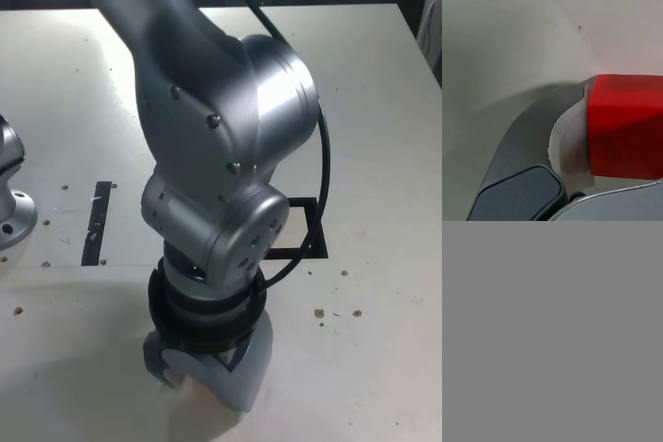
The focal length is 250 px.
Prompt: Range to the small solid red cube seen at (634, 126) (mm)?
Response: around 101mm

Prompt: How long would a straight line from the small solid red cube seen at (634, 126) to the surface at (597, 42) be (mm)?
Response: around 54mm

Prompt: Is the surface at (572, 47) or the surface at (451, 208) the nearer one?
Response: the surface at (572, 47)

